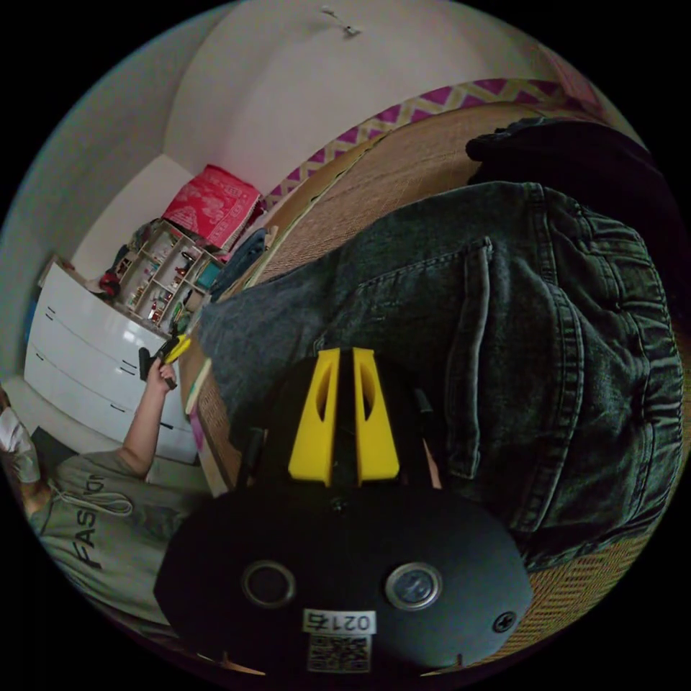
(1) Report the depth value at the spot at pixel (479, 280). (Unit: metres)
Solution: 0.129
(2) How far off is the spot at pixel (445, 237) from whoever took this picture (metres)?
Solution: 0.169
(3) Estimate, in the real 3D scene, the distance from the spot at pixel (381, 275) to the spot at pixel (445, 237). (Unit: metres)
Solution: 0.080
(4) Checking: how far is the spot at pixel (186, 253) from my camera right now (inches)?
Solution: 74.1
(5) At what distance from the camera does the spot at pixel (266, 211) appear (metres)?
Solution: 2.086
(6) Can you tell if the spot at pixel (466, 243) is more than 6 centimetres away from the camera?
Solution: Yes
